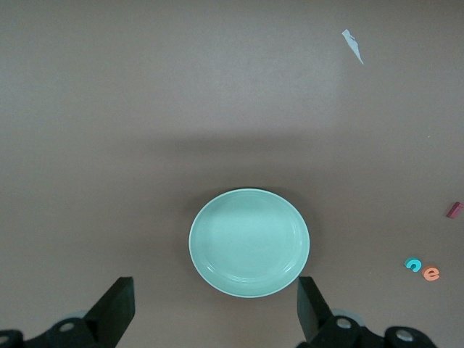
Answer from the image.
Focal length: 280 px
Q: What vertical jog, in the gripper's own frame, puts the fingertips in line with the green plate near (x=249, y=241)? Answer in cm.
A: Down: 7.3 cm.
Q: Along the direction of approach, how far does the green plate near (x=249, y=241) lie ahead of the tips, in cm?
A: 30.8 cm.
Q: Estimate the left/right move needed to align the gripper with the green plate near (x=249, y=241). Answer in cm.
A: Right: 3.5 cm.
